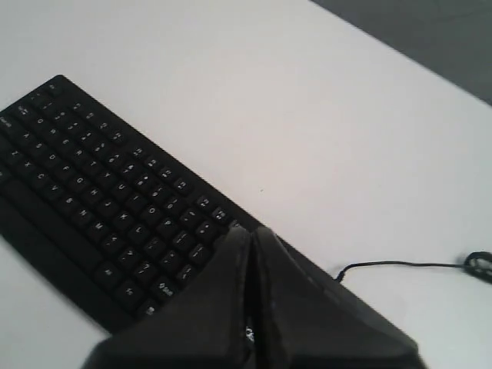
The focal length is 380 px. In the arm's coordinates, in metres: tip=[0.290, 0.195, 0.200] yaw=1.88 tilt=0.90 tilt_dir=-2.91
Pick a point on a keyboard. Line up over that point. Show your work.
Keyboard: pixel (115, 222)
Where the gripper would land: (214, 349)
Error right in the picture ≈ -0.091 m
Error up in the picture ≈ 0.096 m
Picture right, in the arm's axes = (cos(yaw), sin(yaw)) = (cos(1.88), sin(1.88)) = (-0.304, 0.953)
Picture up, in the arm's axes = (-sin(yaw), cos(yaw)) = (-0.953, -0.304)
Move = error right × picture right + error up × picture up = -0.091 × (-0.304, 0.953) + 0.096 × (-0.953, -0.304) = (-0.064, -0.116) m
Target = tip + move = (0.290, 0.195) + (-0.064, -0.116) = (0.226, 0.079) m
Distance to move = √((-0.064)² + (-0.116)²) = 0.132 m
Lined up before moving (within 0.02 m)? 0.132 ≥ 0.02, so no
